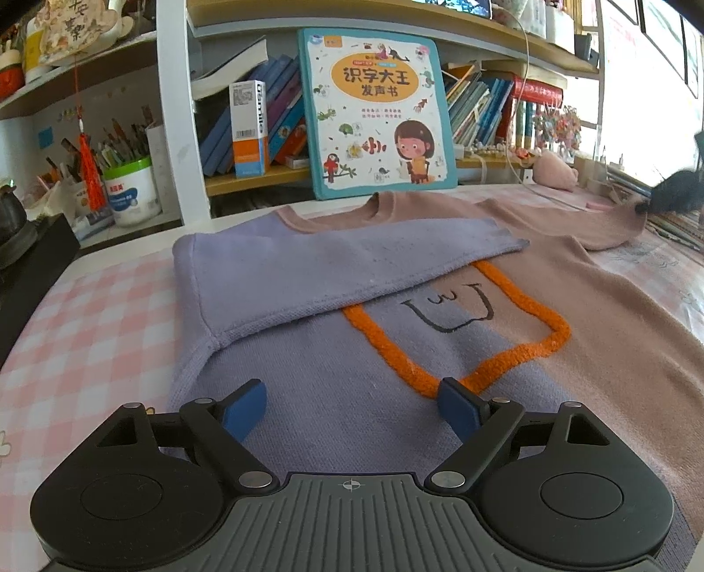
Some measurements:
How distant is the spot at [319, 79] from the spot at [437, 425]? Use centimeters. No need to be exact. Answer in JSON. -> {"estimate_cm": 46}
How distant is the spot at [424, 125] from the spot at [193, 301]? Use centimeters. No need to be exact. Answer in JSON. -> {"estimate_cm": 44}
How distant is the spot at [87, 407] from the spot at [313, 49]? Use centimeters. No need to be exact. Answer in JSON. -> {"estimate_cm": 50}
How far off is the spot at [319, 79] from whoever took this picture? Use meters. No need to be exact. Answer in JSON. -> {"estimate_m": 0.39}
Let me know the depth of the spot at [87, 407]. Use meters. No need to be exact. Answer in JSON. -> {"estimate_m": 0.15}
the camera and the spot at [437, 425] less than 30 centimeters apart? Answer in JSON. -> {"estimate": true}
